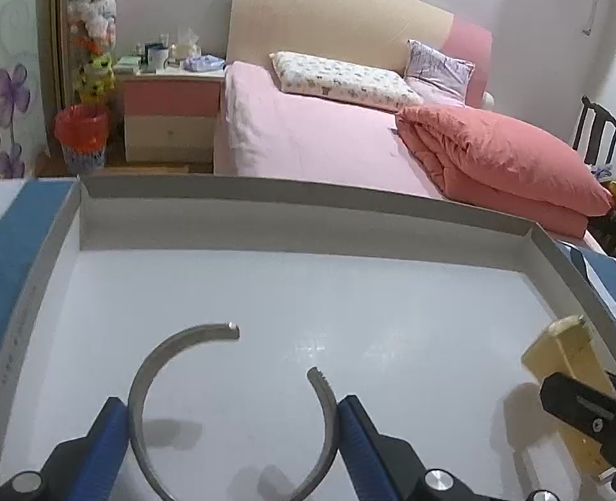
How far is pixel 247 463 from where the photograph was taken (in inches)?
4.79

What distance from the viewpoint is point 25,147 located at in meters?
1.376

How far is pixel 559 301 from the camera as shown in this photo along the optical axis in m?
0.250

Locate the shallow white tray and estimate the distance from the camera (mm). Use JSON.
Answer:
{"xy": [299, 197], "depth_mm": 225}

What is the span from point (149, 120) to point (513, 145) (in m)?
1.471

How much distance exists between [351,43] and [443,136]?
98.7 centimetres

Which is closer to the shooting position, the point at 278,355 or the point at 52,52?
the point at 278,355

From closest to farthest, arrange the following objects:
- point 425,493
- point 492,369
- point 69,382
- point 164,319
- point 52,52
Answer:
point 425,493 < point 69,382 < point 164,319 < point 492,369 < point 52,52

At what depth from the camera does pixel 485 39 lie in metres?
1.916

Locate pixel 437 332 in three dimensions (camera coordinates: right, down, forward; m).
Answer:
(0.071, 0.041, 0.201)

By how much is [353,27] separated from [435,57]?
456 millimetres

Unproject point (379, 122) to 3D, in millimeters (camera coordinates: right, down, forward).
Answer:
(297, -514, 1506)

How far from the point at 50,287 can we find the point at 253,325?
0.093 m

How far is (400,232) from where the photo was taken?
24.8cm

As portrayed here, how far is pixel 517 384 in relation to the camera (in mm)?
185

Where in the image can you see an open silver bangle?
(229,428)

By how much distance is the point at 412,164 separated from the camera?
4.075 feet

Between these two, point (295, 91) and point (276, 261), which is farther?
point (295, 91)

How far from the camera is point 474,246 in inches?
10.53
